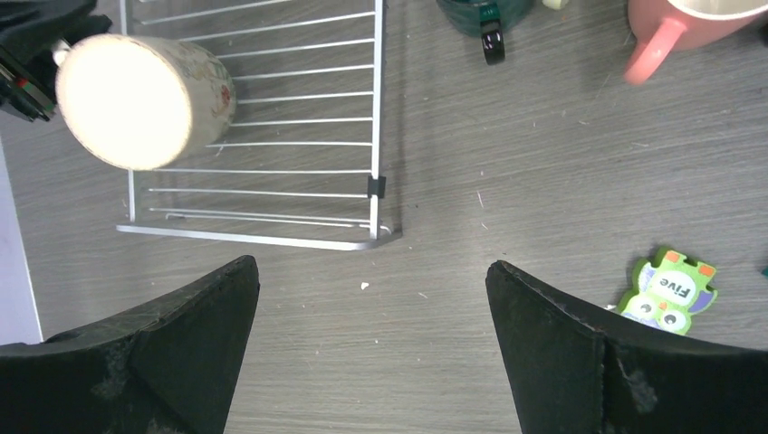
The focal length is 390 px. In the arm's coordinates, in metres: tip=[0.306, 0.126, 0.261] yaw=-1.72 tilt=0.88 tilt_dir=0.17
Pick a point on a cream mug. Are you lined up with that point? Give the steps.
Cream mug: at (145, 88)
Spot straight below the gripper: (466, 226)
Error right in the picture ≈ -0.210 m
Error up in the picture ≈ 0.111 m
Picture right, in the arm's axes = (cos(yaw), sin(yaw)) = (cos(-1.72), sin(-1.72)) = (-0.149, -0.989)
Picture up, in the arm's axes = (-sin(yaw), cos(yaw)) = (0.989, -0.149)
Move = error right × picture right + error up × picture up = -0.210 × (-0.149, -0.989) + 0.111 × (0.989, -0.149) = (0.141, 0.191) m
Target = tip + move = (0.306, 0.126) + (0.141, 0.191) = (0.447, 0.317) m
Distance to move = √(0.141² + 0.191²) = 0.237 m
Lined up (within 0.02 m)? 0.237 ≥ 0.02, so no
